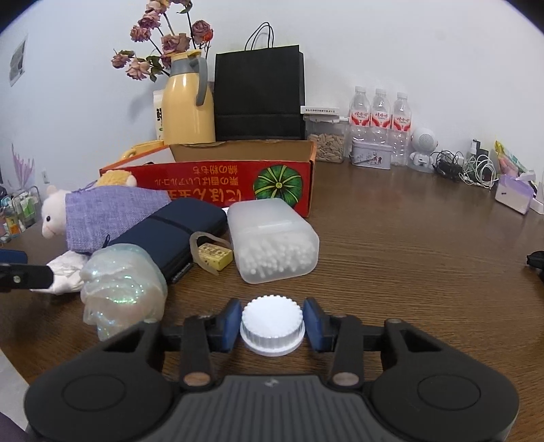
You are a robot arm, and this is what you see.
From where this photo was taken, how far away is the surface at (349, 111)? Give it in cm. It's about 64.1 cm away.
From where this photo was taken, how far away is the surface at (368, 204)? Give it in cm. It's about 36.1 cm away.
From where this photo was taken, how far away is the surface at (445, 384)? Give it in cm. It's about 4.6 cm away.
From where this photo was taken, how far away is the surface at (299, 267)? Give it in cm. It's about 20.1 cm away.
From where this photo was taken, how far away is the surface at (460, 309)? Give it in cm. It's about 16.1 cm away.
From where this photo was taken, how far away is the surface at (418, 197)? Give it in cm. It's about 40.8 cm away.
